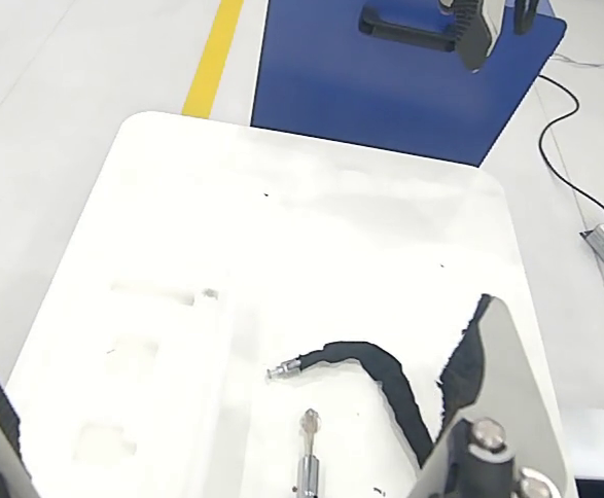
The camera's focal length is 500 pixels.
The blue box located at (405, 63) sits 77.1 centimetres from the camera.
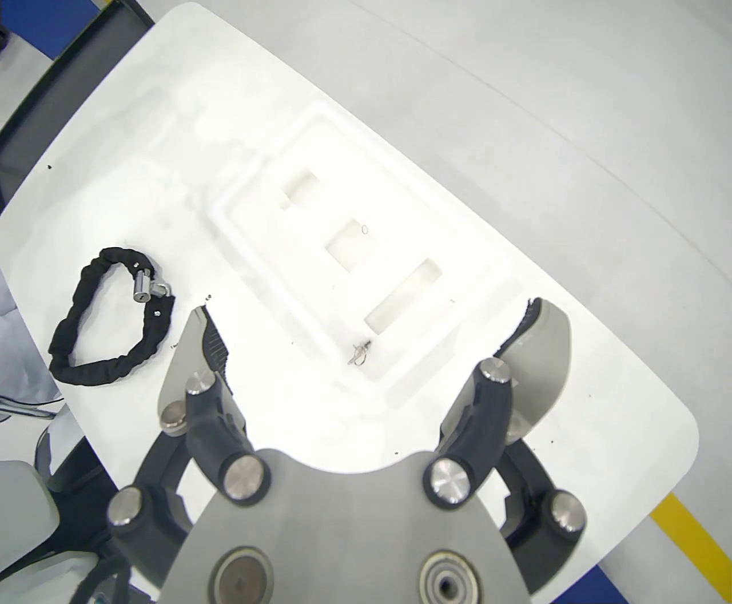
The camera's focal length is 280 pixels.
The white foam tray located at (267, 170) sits 33.8 centimetres from the camera.
